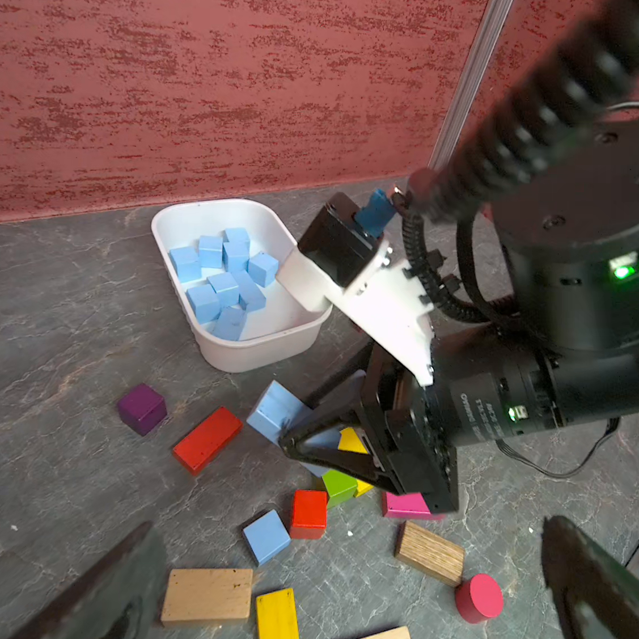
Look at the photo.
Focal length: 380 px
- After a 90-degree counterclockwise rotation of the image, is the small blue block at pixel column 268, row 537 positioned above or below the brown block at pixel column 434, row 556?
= below
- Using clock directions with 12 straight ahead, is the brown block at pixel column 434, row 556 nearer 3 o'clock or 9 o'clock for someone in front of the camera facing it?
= 9 o'clock
